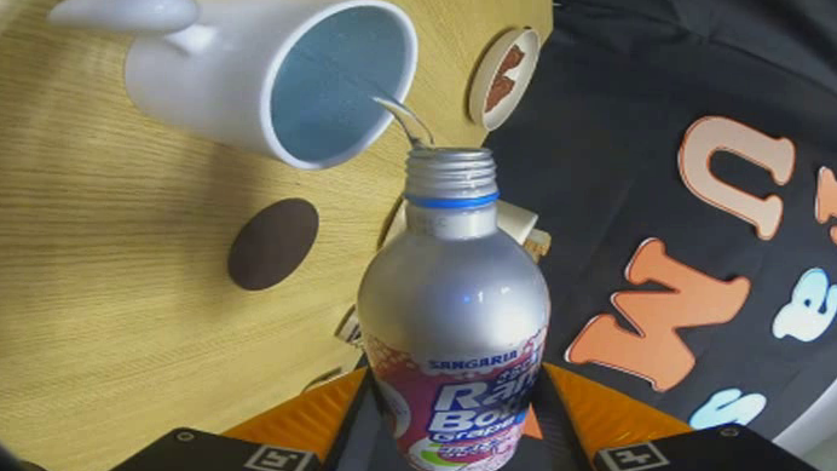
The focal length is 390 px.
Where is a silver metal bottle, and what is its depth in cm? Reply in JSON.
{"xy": [454, 291], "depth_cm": 10.6}
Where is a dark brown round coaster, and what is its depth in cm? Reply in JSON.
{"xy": [271, 245], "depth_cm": 30.7}
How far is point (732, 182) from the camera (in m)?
0.670
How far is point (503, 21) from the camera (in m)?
0.503
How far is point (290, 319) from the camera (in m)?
0.391
